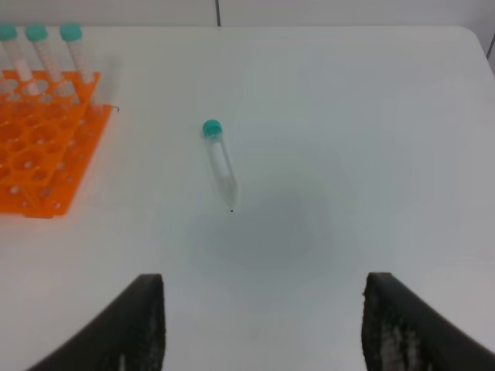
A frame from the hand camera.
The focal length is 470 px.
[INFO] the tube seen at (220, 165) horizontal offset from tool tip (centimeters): left: 2.2
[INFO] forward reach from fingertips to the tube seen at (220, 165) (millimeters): 380
